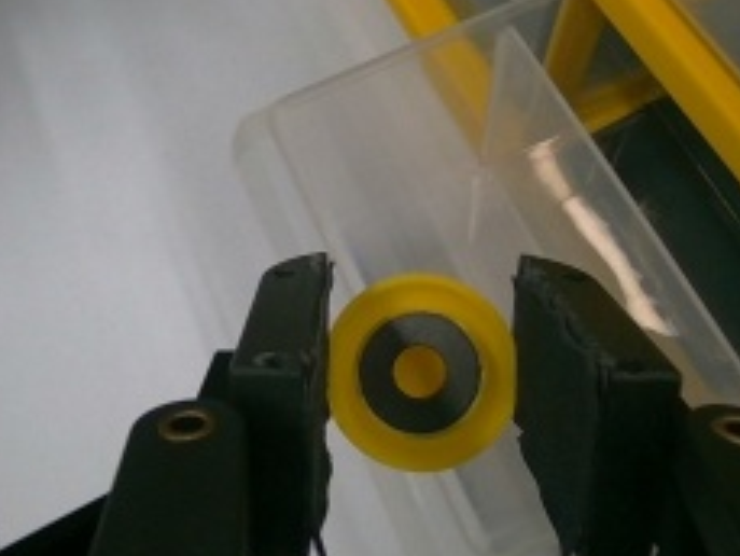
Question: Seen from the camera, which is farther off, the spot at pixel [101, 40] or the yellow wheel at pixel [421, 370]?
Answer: The spot at pixel [101, 40].

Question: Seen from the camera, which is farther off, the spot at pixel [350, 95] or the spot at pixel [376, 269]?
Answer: The spot at pixel [376, 269].

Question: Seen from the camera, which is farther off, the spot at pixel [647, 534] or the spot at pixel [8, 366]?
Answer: The spot at pixel [8, 366].

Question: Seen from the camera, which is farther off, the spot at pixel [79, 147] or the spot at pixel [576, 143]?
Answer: The spot at pixel [79, 147].

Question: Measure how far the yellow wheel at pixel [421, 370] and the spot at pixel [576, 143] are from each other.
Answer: Roughly 0.112 metres.

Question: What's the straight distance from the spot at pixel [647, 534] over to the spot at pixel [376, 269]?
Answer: Roughly 0.200 metres.

